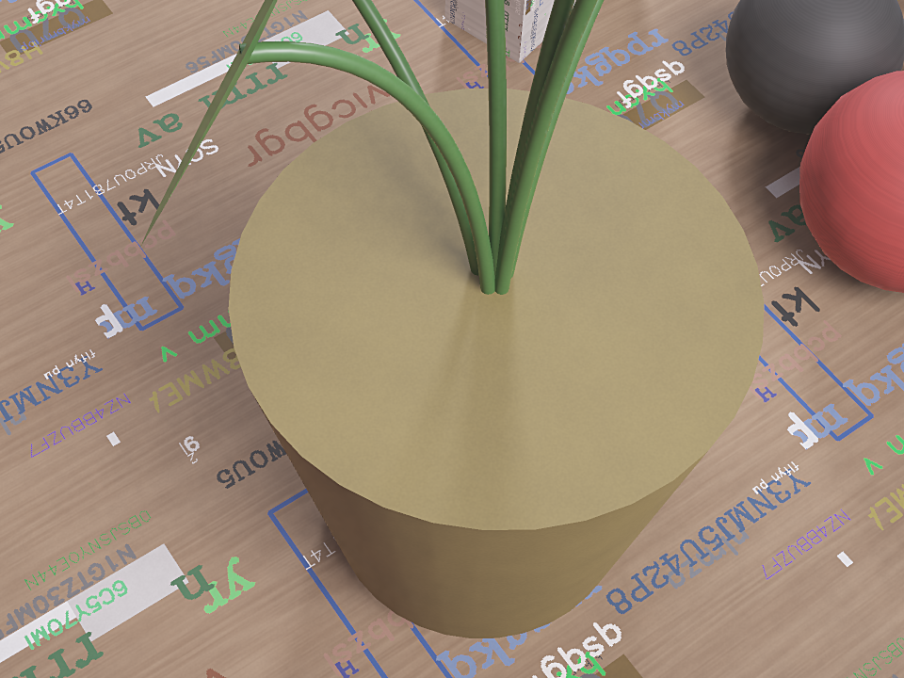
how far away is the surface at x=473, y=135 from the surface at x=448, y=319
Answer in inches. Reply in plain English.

2.4 inches

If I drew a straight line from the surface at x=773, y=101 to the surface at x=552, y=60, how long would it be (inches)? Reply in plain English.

Around 10.1 inches.

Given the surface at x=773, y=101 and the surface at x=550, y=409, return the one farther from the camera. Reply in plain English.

The surface at x=773, y=101 lies farther out.

